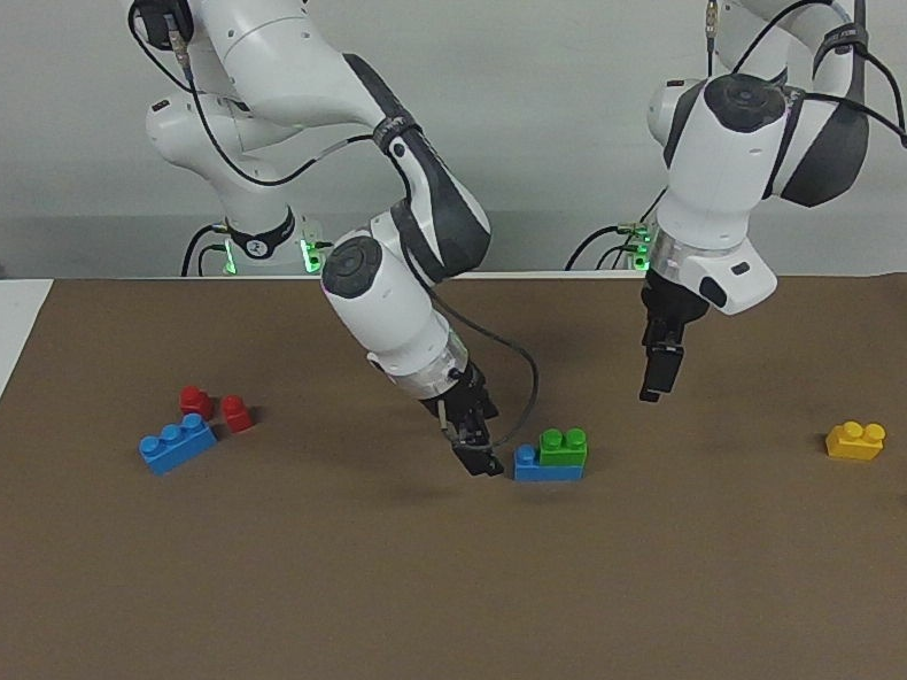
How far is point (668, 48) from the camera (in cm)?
156.8
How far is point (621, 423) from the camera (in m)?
1.070
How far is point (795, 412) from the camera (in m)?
1.077
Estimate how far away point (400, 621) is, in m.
0.885
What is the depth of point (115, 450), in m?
1.019
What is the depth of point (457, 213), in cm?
73.2
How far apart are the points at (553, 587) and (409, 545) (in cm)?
20.0
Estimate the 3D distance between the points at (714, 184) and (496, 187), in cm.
131.3
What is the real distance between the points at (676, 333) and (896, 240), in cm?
169.1
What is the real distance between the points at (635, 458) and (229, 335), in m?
0.678
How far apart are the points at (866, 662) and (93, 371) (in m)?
1.169
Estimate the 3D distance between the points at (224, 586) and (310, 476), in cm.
18.6
